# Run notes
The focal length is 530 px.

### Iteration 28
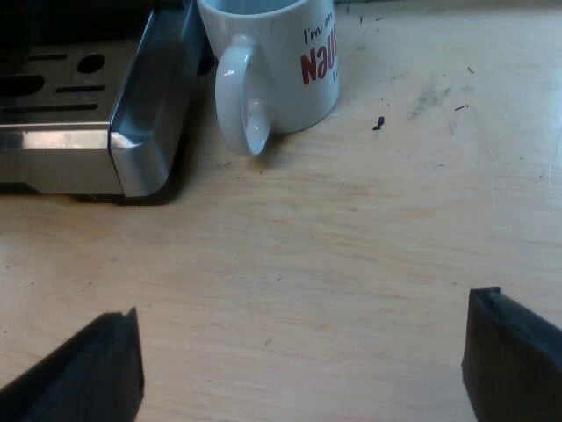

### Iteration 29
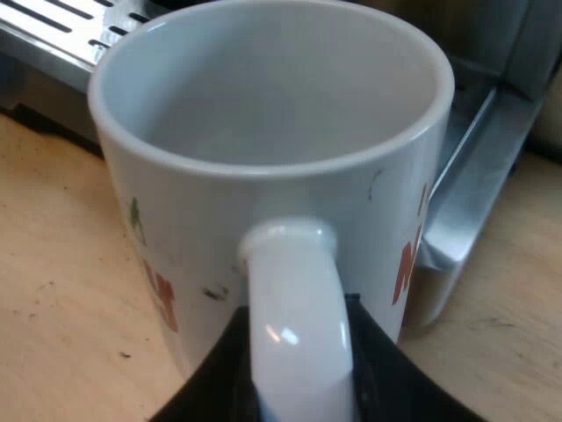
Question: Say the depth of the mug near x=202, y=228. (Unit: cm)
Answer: 10.5 cm

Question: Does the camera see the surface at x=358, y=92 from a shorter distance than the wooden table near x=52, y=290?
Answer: Yep

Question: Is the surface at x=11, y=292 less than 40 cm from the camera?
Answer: Yep

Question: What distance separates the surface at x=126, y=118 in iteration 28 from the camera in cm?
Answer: 32.2 cm

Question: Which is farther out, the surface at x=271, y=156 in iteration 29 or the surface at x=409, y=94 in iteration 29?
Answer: The surface at x=271, y=156 in iteration 29

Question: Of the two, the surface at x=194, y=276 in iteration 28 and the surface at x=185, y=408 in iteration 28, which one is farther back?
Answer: The surface at x=194, y=276 in iteration 28

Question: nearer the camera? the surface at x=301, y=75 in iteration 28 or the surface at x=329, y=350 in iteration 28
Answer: The surface at x=329, y=350 in iteration 28

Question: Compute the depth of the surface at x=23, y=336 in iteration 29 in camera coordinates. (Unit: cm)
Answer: 24.1 cm

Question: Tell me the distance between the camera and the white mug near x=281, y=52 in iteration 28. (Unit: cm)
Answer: 31.7 cm

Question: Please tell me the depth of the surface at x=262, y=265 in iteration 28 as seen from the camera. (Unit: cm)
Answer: 31.8 cm

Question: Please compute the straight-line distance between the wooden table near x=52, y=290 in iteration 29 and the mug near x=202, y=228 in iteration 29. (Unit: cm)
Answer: 18.1 cm

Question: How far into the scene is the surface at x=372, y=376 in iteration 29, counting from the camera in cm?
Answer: 7.4 cm

